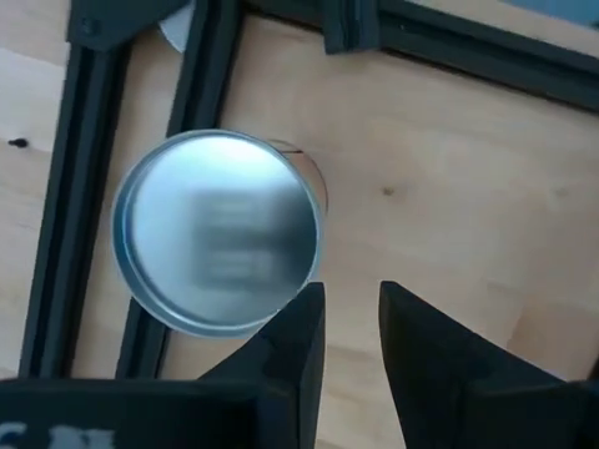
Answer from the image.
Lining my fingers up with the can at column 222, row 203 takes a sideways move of 3.8 cm to the left.
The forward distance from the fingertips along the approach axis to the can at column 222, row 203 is 2.6 cm.
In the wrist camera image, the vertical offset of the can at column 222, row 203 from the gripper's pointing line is 1.9 cm up.
